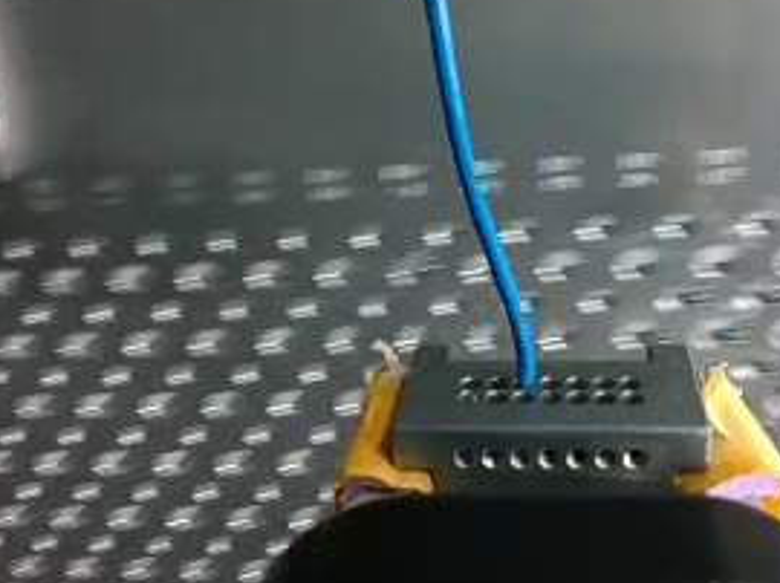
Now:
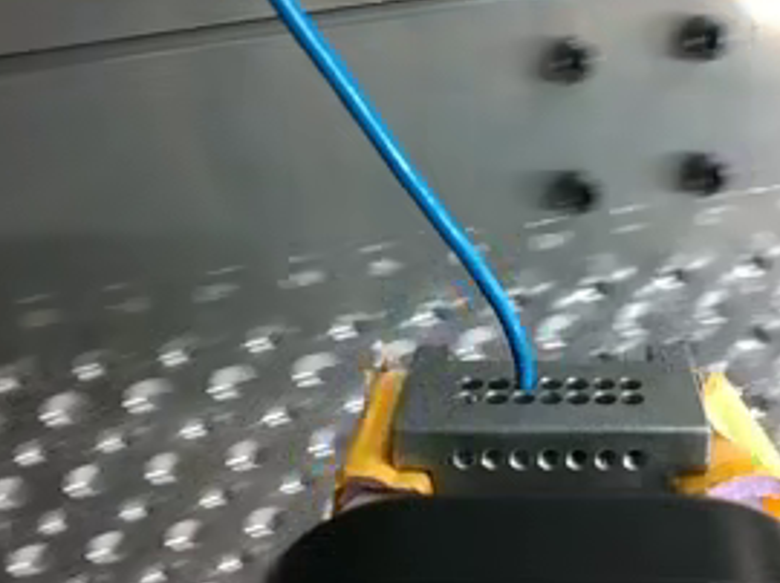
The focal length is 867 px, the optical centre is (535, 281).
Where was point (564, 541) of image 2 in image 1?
on the gripper
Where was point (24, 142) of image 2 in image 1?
out of view
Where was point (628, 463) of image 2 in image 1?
moved
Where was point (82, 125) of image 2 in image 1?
out of view
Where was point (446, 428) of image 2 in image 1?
moved
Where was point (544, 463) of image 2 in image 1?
moved
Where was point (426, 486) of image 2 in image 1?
moved
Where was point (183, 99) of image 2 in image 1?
out of view
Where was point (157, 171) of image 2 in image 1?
out of view
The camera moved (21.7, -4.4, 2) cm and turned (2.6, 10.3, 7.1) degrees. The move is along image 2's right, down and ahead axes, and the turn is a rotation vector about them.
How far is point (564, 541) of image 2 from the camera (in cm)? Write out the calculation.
Match in image 1: it moves with the camera, so can't triangulate
Depth by eye ≈ 7.8 cm
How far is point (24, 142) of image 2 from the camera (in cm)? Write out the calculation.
Match in image 1: out of view, so can't triangulate
Depth by eye ≈ 18.8 cm
